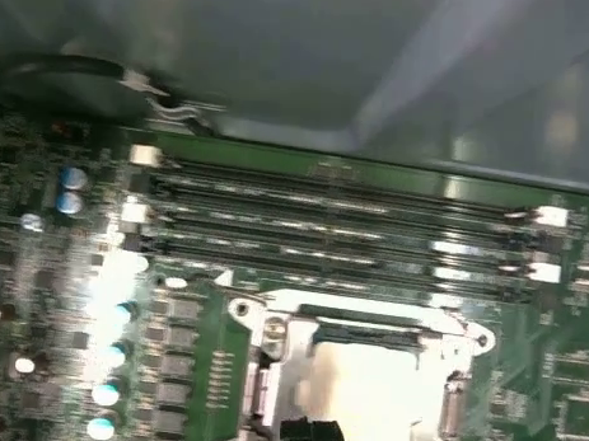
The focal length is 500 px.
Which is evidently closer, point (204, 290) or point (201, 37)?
point (201, 37)

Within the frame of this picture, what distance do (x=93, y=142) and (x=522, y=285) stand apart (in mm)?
172

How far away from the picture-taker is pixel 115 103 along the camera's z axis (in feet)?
0.561

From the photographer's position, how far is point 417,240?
0.648 feet

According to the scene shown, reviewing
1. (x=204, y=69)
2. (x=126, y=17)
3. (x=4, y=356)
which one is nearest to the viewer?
(x=126, y=17)

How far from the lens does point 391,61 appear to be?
4.66 inches

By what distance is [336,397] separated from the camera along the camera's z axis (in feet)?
0.606

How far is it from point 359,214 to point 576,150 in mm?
75

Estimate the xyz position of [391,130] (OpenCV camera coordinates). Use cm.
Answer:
(3.1, -2.9, 16.6)

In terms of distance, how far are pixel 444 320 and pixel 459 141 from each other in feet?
0.233

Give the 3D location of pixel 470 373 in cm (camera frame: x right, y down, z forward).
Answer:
(6.9, 6.0, 19.7)

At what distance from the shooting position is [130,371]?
186 mm

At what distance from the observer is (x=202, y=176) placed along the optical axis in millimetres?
191

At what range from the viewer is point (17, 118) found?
0.622 ft

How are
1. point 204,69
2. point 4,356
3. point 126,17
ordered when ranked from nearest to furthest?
point 126,17 < point 204,69 < point 4,356

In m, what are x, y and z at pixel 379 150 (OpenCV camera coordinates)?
(0.032, -0.026, 0.190)

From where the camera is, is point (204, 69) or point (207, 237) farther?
point (207, 237)

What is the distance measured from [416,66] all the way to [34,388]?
172mm

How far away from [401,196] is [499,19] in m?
0.110

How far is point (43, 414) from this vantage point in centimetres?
18.2

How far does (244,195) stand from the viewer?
0.193 meters

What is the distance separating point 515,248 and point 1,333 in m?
0.198

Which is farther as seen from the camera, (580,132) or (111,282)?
(111,282)
